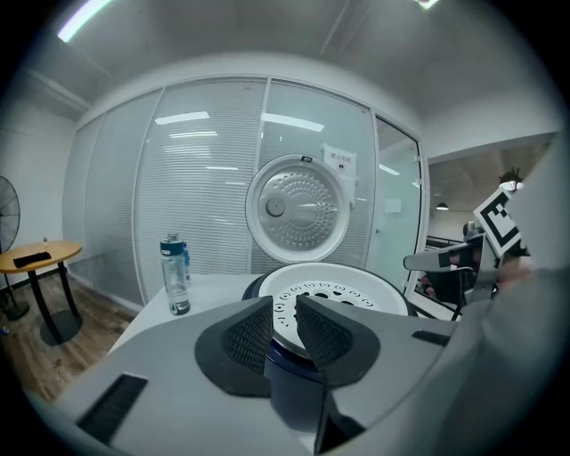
Operator: Which of pixel (291, 242) and pixel (255, 148) is the camera farther from? Answer in a sentence.
Robot: Between pixel (291, 242) and pixel (255, 148), the more distant from the lens is pixel (255, 148).
Operator: Which of pixel (301, 224) and pixel (393, 205) is the camera farther from? Answer in a sentence.
Robot: Between pixel (301, 224) and pixel (393, 205), the more distant from the lens is pixel (393, 205).
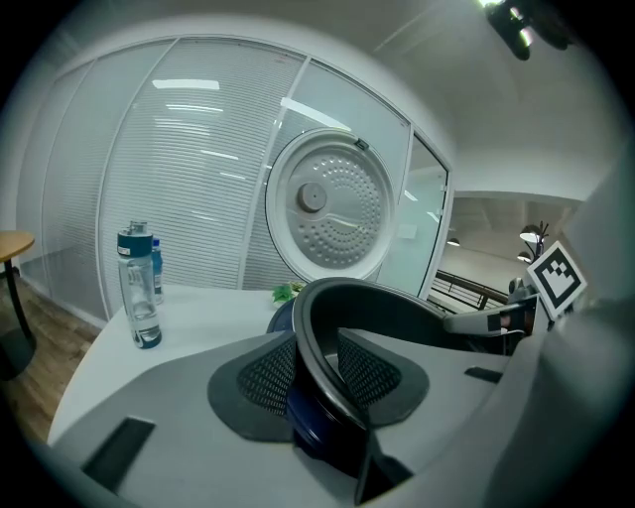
Operator: Which of pixel (309, 179) and pixel (412, 243) is the camera farther from? Answer in a sentence.
Robot: Between pixel (309, 179) and pixel (412, 243), the more distant from the lens is pixel (412, 243).
Operator: Which of pixel (429, 256) and pixel (253, 274) is the camera farther from? Answer in a sentence.
Robot: Between pixel (429, 256) and pixel (253, 274), the more distant from the lens is pixel (429, 256).
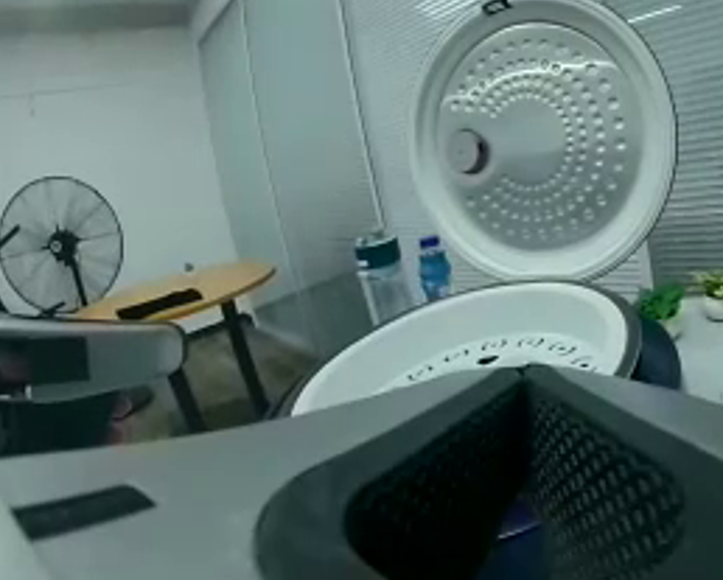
Operator: Which of pixel (295, 360) and the tray @ (466, 346) is the camera farther from? Answer in a sentence.
Robot: Between pixel (295, 360) and the tray @ (466, 346), the more distant from the lens is pixel (295, 360).
Operator: Which of pixel (309, 222) and pixel (528, 119) is the camera farther from? Answer in a sentence.
Robot: Between pixel (309, 222) and pixel (528, 119), the more distant from the lens is pixel (309, 222).
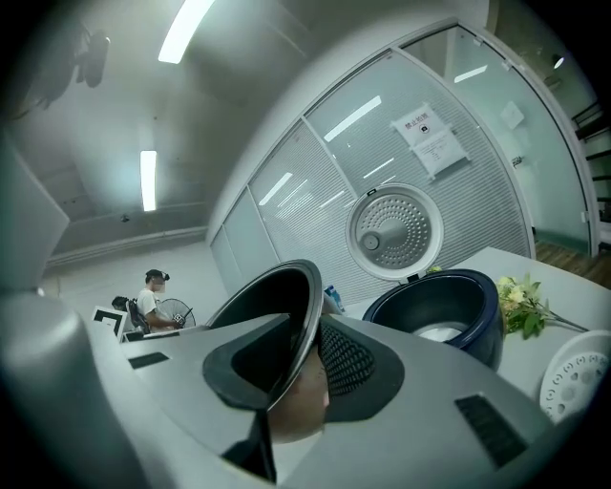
Operator: Which of pixel (186, 141) and pixel (309, 161) is the camera farther from? Answer in a sentence.
Robot: Between pixel (186, 141) and pixel (309, 161), the more distant from the lens is pixel (186, 141).
Operator: Which of pixel (190, 240) and pixel (249, 276) is the camera farther from? Answer in a sentence.
Robot: Between pixel (190, 240) and pixel (249, 276), the more distant from the lens is pixel (190, 240).
